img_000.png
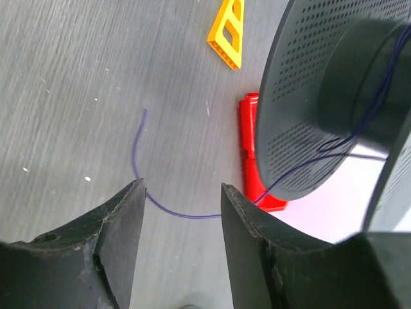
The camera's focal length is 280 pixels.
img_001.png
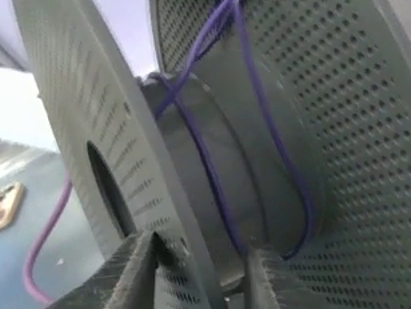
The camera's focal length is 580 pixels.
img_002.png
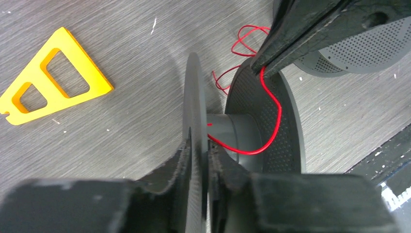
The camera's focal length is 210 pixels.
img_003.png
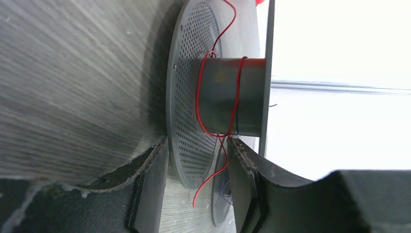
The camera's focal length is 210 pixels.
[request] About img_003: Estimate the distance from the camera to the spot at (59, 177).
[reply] About 0.095 metres
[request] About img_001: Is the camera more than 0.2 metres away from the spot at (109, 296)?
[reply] No
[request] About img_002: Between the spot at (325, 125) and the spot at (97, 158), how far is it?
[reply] About 0.367 metres
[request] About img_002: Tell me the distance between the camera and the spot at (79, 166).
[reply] About 0.292 metres
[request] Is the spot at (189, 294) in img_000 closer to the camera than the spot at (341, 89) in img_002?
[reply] No
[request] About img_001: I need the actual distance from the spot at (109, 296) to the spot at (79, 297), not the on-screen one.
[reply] About 0.005 metres
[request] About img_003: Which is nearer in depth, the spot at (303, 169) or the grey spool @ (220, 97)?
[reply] The grey spool @ (220, 97)
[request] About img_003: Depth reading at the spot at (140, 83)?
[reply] About 0.142 metres
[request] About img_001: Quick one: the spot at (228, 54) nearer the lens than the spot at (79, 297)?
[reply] No
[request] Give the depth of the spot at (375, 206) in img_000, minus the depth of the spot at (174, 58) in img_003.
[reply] -0.022 metres
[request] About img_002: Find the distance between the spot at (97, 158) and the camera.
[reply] About 0.296 metres
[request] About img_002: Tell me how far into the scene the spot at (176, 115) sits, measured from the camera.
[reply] About 0.309 metres
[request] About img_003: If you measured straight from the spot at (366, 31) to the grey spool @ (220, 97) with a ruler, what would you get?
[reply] About 0.664 metres
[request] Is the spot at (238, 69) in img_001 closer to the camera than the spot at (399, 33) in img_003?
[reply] Yes
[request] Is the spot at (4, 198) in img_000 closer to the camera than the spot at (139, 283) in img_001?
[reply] No
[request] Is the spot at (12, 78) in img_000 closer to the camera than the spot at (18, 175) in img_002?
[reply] Yes
